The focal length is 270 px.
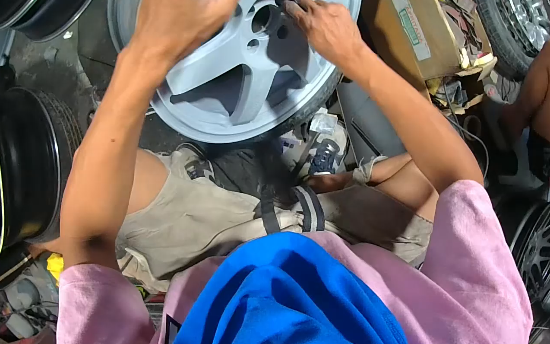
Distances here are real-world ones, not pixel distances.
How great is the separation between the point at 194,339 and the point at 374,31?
0.840 metres

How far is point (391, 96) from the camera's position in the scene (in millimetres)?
324

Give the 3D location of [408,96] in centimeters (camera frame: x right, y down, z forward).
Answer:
(18.0, -9.9, 31.1)

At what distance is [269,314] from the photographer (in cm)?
18.6

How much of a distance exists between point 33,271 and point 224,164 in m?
1.248

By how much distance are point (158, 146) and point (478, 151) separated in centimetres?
111.7

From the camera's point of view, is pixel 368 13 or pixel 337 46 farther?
pixel 368 13

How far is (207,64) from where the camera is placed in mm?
346

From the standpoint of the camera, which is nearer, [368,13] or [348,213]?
[348,213]

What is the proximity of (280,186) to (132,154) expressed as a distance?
569 millimetres

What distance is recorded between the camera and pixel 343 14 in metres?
0.346

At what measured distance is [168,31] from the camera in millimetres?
181

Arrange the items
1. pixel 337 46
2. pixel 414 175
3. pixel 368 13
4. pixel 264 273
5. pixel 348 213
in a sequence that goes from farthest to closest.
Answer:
pixel 368 13
pixel 348 213
pixel 414 175
pixel 337 46
pixel 264 273

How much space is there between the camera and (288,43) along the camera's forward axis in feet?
1.513

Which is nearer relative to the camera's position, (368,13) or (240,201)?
(240,201)

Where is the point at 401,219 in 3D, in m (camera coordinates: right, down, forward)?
(0.225, 0.085, 0.428)

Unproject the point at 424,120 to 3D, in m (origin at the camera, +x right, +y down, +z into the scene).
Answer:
(0.194, -0.064, 0.298)

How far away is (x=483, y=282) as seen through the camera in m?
0.167

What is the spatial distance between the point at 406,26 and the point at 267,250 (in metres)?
0.641

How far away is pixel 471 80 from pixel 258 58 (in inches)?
25.43

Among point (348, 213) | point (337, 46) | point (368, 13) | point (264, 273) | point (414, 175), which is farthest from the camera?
point (368, 13)

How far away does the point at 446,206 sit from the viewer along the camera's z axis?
26.2 centimetres

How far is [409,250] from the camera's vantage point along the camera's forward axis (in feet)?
1.505
